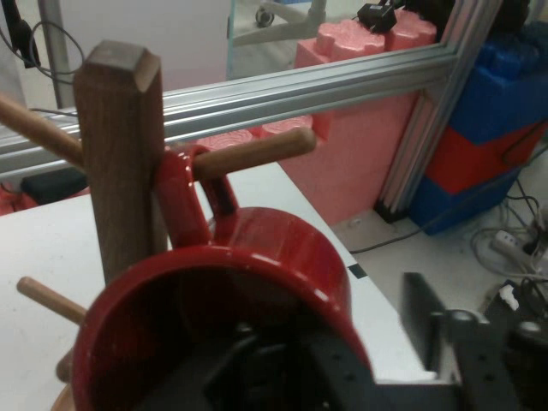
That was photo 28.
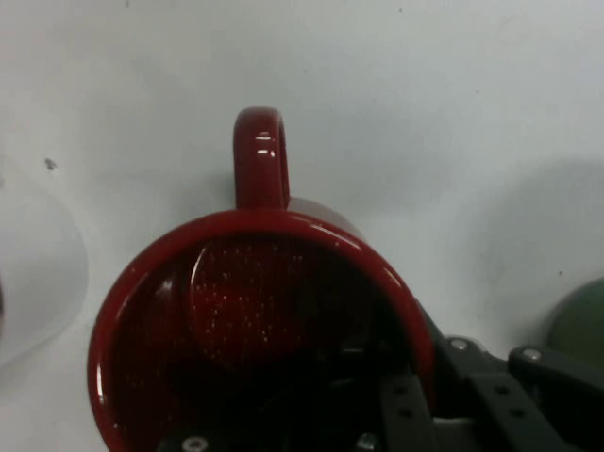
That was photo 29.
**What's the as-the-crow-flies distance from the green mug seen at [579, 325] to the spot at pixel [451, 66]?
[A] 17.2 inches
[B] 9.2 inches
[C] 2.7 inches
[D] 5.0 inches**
[D] 5.0 inches

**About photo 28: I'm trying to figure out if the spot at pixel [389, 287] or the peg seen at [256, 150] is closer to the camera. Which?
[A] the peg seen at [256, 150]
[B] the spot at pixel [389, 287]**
[A] the peg seen at [256, 150]

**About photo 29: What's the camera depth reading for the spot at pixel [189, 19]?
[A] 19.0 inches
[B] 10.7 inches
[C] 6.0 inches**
[B] 10.7 inches

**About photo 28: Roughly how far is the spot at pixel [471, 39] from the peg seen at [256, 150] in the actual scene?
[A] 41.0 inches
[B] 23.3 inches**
[A] 41.0 inches

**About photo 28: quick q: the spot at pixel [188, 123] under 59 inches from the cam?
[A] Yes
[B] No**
[A] Yes

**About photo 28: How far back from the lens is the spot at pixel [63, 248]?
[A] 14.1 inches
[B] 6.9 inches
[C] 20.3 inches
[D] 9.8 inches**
[C] 20.3 inches

